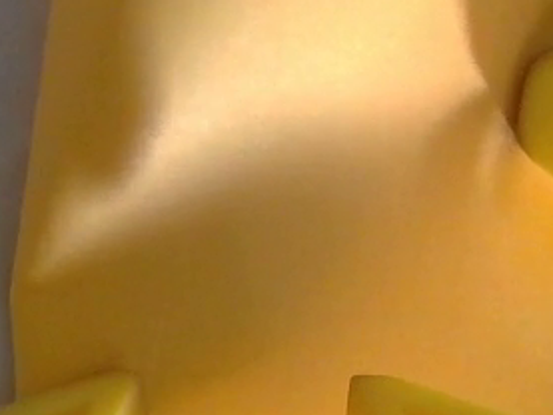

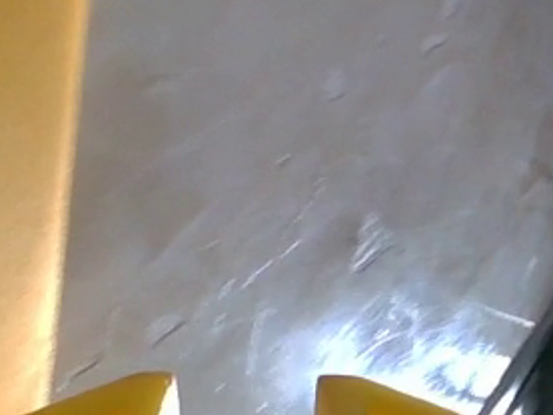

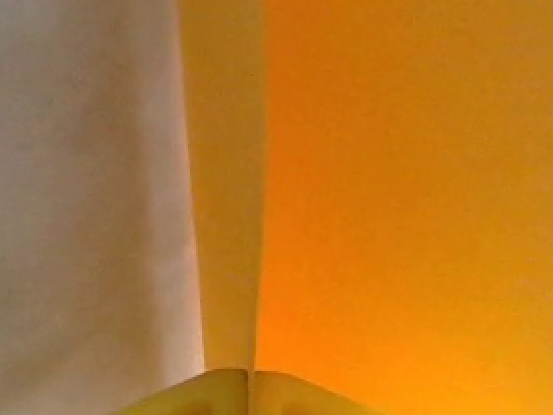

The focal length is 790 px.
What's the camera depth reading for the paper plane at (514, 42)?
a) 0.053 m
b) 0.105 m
b) 0.105 m
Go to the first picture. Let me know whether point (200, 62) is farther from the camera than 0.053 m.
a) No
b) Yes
b) Yes
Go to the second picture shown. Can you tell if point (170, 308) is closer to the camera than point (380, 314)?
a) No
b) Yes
b) Yes
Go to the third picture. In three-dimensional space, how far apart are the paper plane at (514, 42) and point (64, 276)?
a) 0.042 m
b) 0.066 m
b) 0.066 m
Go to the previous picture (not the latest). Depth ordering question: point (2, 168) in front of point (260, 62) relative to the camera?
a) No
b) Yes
b) Yes
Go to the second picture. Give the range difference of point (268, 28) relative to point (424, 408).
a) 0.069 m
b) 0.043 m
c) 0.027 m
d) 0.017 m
b) 0.043 m
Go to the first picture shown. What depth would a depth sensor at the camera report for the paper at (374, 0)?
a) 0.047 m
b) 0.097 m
b) 0.097 m
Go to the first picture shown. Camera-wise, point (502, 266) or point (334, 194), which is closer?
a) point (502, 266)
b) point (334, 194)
b) point (334, 194)
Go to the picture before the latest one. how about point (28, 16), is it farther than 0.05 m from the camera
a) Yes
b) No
a) Yes
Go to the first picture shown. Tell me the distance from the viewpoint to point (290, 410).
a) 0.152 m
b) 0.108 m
b) 0.108 m
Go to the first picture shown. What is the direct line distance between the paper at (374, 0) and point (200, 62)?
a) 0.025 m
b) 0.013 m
a) 0.025 m
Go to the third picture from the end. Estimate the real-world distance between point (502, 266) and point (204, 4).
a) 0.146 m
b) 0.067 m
b) 0.067 m
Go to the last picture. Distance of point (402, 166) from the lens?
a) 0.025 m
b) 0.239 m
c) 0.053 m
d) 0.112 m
d) 0.112 m
